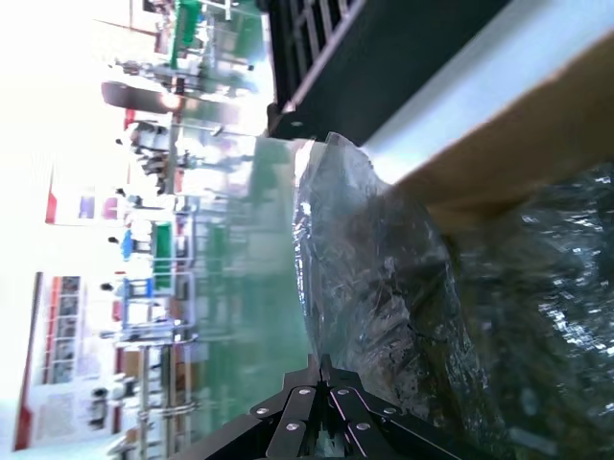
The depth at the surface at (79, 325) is 6.23 metres.
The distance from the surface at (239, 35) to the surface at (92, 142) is 3.83 metres.
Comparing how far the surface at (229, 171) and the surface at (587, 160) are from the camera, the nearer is the surface at (587, 160).
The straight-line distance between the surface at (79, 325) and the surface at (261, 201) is 4.65 metres.
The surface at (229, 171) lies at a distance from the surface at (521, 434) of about 4.62 metres.
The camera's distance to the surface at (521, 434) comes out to 0.34 metres.
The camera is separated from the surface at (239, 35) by 4.53 metres.
